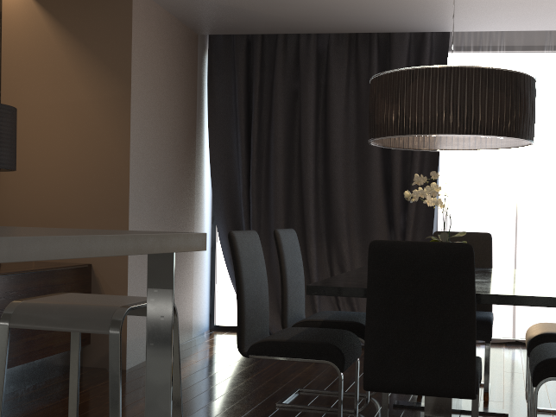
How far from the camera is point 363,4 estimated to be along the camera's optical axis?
525cm

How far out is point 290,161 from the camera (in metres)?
6.42

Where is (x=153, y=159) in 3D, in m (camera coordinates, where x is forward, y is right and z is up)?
(5.41, -0.87, 0.34)

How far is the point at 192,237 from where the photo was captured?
5.58ft

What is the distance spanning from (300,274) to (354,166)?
220cm

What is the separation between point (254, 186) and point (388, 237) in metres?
1.20

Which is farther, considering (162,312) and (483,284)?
(483,284)

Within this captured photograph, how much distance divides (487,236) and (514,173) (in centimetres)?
170

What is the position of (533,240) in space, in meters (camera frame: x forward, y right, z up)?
(6.16, 2.11, -0.26)

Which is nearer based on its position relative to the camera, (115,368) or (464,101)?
(115,368)

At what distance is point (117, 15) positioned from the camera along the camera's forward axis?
16.6 feet

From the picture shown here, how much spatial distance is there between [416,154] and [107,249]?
4.98 m

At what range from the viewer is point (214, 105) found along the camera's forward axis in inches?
260

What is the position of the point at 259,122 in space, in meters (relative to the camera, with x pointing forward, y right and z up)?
(6.47, -0.15, 0.73)

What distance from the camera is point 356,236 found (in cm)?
635

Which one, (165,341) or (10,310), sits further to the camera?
(10,310)

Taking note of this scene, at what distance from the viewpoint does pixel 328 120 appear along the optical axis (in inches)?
249

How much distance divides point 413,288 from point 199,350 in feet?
11.1

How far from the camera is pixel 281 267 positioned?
4117mm

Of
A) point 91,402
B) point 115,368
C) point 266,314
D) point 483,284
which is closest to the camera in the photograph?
point 115,368

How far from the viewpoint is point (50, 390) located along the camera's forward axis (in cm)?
440

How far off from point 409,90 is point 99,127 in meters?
2.43

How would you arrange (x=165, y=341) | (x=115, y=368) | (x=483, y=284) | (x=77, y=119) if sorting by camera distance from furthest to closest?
1. (x=77, y=119)
2. (x=483, y=284)
3. (x=115, y=368)
4. (x=165, y=341)
